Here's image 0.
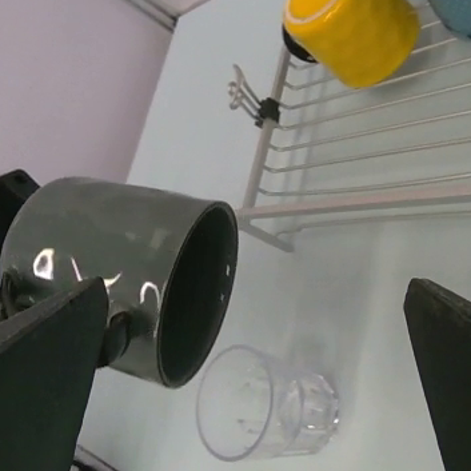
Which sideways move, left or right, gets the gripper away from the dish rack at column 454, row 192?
Left.

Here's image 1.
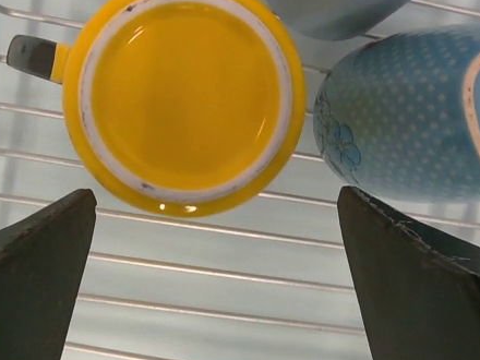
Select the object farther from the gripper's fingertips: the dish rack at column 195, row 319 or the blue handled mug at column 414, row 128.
The dish rack.

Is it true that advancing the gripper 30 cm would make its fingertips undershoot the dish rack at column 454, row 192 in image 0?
No.

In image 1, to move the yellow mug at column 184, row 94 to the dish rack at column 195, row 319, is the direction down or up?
Down.

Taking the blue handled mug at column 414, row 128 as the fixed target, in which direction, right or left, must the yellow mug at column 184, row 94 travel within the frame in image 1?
Right.

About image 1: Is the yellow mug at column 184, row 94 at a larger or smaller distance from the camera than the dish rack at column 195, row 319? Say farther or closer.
Closer.

